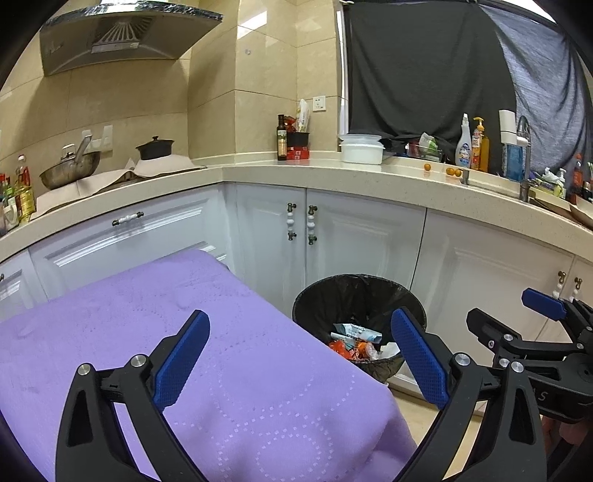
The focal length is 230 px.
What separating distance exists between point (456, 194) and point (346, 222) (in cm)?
30.3

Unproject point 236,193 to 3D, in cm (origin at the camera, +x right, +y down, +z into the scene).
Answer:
(-24.7, -22.0, 84.7)

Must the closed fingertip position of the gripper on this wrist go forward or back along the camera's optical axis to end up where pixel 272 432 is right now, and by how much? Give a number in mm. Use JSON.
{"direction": "forward", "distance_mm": 25}

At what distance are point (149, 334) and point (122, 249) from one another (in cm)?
51.5

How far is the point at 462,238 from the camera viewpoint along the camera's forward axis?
1.376 ft

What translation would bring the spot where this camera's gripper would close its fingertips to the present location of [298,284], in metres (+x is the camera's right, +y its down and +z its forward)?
(-0.004, 0.090, 0.675)

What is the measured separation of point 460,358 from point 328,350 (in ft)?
0.695

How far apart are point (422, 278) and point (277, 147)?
0.878m

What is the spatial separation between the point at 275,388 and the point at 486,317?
7.97 inches

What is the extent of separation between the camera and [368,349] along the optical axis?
443 millimetres

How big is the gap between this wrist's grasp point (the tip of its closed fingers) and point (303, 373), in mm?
135

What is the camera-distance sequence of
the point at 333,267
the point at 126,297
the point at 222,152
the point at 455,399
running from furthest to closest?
1. the point at 222,152
2. the point at 333,267
3. the point at 126,297
4. the point at 455,399

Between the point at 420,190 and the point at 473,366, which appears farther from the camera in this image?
the point at 420,190

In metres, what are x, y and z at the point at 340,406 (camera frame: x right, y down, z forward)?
(0.040, 0.152, 0.181)

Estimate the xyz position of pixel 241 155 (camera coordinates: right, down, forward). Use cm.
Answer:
(-26.7, -43.1, 95.7)

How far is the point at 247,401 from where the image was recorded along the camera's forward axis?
0.186 meters

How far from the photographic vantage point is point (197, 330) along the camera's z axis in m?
0.090

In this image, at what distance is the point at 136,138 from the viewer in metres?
0.893

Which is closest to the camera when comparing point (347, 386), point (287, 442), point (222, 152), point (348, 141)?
point (287, 442)

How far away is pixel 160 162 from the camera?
748 mm

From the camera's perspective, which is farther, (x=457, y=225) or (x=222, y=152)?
(x=222, y=152)

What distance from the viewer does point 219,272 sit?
425 mm

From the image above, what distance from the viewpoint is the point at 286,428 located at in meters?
0.160

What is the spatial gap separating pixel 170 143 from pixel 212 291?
2.830 ft

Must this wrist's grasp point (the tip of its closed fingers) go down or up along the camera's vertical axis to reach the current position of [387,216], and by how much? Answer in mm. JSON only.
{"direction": "up", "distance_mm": 115}

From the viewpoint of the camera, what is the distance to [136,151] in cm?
92.1
